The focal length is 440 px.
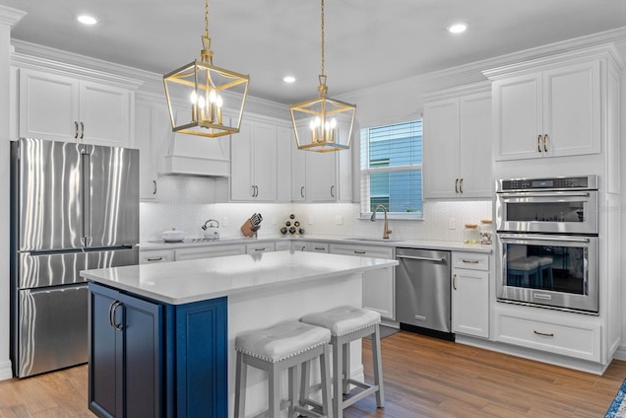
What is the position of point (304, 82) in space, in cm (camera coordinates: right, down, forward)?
(-10, -153, 534)

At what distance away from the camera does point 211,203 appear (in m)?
5.63

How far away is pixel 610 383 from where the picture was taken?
3.32 m

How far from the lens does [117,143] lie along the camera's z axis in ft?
13.7

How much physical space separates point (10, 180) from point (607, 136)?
4767mm

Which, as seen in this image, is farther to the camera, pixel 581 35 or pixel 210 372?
pixel 581 35

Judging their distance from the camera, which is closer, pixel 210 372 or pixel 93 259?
pixel 210 372

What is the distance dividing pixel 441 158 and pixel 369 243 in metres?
1.19

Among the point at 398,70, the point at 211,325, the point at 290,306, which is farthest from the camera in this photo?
the point at 398,70

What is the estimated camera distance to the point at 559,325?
363cm

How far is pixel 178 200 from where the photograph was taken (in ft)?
17.3

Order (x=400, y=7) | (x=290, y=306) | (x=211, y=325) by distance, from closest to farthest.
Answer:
(x=211, y=325), (x=290, y=306), (x=400, y=7)

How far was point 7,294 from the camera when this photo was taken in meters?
3.47

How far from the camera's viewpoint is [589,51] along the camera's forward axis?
11.5 ft

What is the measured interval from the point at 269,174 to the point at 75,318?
2.97 metres

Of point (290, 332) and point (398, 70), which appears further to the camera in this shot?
point (398, 70)

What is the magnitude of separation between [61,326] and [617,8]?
5.12 meters

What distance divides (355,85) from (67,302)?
3.90 meters

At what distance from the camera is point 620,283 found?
3.89 m

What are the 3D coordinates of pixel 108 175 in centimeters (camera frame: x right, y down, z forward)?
(-181, -29, 389)

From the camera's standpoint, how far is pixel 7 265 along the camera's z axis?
11.4ft

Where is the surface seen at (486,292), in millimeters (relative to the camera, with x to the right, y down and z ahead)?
(1604, 768, 4062)

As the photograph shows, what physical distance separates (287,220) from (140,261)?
2619mm
